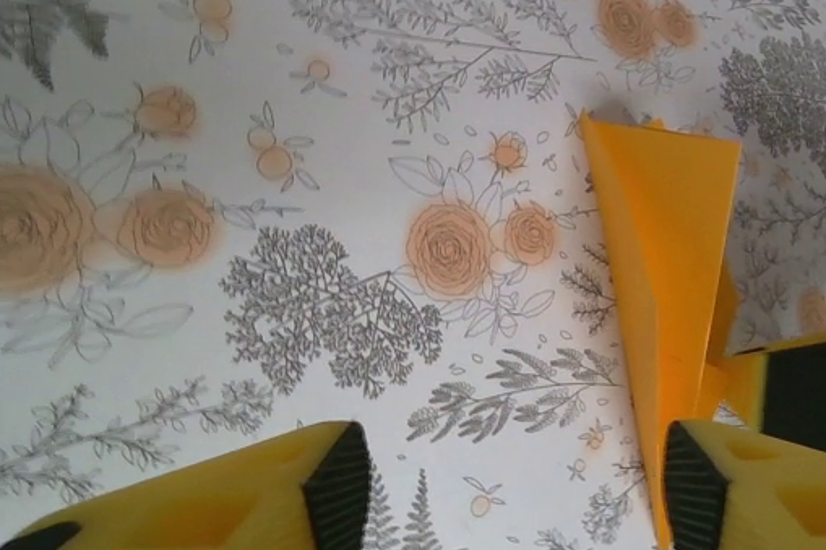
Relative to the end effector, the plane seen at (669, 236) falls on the right.
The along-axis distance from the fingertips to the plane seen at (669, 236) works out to 17.8 cm.
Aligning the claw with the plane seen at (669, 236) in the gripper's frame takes 7.1 cm right and 5.7 cm down.
